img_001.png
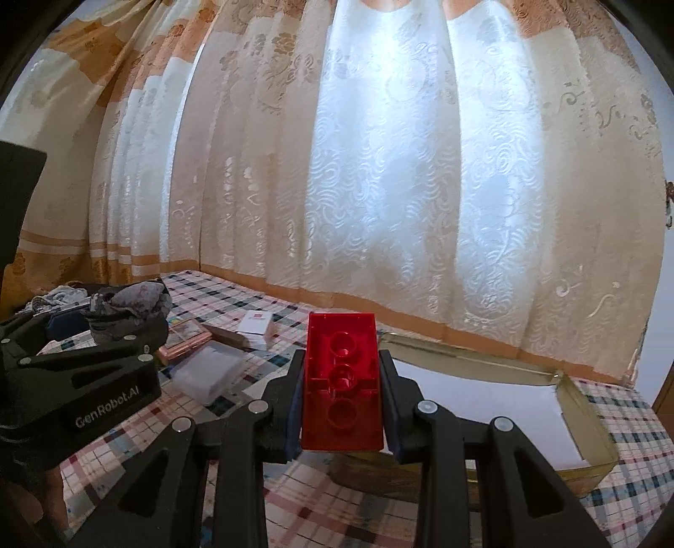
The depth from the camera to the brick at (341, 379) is 0.10 metres.
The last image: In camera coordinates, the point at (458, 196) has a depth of 0.35 metres.
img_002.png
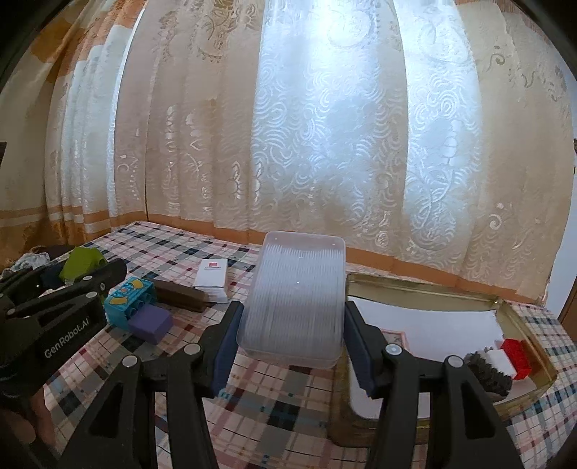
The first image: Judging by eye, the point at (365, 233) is 0.47 metres from the camera.
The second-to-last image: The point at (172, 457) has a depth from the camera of 0.05 metres.
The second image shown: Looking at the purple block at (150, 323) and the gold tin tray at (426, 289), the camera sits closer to the purple block.
